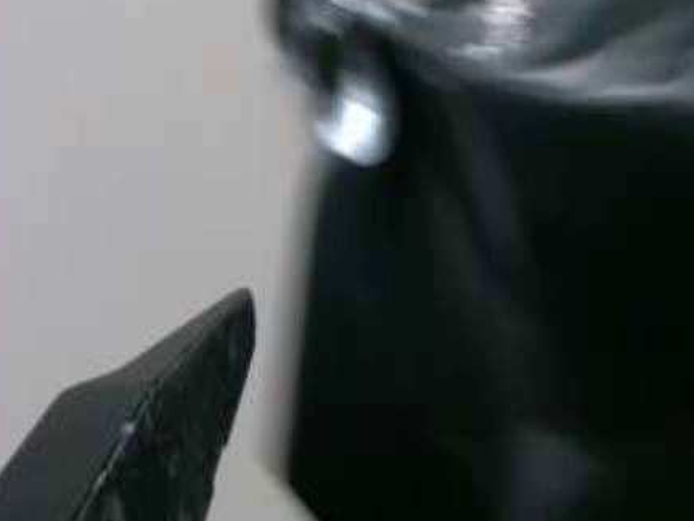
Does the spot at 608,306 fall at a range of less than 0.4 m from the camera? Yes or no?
Yes
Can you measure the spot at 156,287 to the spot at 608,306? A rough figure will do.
~0.30 m
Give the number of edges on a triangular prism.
nine edges
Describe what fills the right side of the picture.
It is a blurry, shiny black object that looks like a plastic bag.
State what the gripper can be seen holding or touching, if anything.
nothing that can be seen
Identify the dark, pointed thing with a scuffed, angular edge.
a gripper finger
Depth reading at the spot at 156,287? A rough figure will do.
~0.50 m
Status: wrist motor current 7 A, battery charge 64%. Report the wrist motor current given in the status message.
The wrist motor current is 7 A.
